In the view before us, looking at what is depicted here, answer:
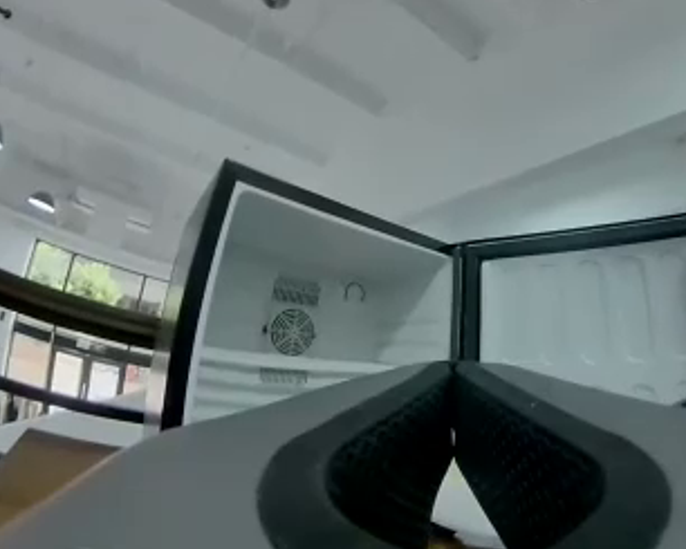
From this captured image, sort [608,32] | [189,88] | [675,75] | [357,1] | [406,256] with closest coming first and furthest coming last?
1. [406,256]
2. [675,75]
3. [608,32]
4. [357,1]
5. [189,88]

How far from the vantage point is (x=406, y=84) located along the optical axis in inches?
131.05

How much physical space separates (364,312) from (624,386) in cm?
56.2

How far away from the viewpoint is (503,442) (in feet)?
0.269

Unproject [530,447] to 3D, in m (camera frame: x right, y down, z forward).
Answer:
(0.042, 0.044, 0.071)

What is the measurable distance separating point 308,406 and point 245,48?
4009 mm

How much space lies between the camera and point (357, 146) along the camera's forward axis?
13.764ft

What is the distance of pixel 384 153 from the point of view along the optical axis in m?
3.870

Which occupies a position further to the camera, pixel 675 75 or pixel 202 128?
pixel 202 128

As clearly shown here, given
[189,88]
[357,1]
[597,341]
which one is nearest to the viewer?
[597,341]

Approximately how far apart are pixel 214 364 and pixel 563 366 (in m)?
0.603

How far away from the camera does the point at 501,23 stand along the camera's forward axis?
94.04 inches

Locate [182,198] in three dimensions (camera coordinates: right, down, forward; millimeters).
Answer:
(-2482, -1069, 5175)

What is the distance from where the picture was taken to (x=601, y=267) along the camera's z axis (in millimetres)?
438

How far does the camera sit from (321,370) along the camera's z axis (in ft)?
2.422

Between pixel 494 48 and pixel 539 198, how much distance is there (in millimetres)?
1672

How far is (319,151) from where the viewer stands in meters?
4.407

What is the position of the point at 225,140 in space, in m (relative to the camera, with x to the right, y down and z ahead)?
(-1.643, -1.716, 4.411)

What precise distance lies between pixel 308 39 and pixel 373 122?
50.15 inches

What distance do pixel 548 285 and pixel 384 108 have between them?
3.788 metres

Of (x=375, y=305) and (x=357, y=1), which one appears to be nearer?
(x=375, y=305)

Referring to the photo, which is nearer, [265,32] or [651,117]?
[651,117]

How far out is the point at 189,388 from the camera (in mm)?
462
